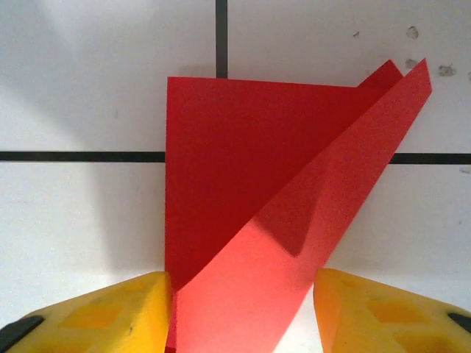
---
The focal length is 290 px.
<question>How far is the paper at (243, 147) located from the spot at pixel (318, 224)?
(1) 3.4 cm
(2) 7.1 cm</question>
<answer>1</answer>
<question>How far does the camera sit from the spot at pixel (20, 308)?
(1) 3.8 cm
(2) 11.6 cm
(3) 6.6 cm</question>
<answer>2</answer>
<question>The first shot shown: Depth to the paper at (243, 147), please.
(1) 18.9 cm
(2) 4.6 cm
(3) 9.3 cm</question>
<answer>3</answer>
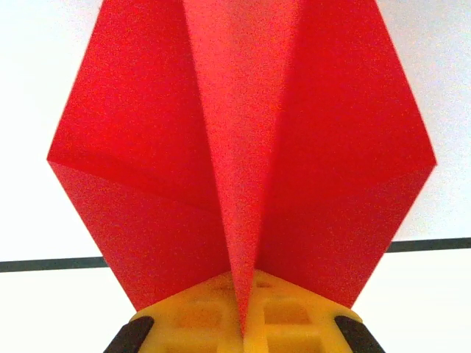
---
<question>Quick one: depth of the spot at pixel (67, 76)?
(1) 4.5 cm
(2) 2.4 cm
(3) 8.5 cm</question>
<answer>3</answer>
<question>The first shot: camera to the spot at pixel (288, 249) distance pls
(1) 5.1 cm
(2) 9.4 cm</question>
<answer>2</answer>
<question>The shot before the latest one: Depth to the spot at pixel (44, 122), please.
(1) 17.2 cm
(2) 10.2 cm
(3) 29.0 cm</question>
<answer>2</answer>
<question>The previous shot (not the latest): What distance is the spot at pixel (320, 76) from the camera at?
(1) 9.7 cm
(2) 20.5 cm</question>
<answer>1</answer>
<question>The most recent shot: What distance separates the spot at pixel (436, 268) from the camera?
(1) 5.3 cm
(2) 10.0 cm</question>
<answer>2</answer>
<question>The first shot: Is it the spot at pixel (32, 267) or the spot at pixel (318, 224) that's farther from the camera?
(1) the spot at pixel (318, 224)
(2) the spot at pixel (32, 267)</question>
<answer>2</answer>
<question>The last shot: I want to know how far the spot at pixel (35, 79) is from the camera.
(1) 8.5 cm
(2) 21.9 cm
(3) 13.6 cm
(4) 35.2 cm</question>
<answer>1</answer>
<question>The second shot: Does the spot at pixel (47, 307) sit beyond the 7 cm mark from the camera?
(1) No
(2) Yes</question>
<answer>2</answer>
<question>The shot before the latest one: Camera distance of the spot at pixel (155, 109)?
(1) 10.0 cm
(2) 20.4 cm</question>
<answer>1</answer>
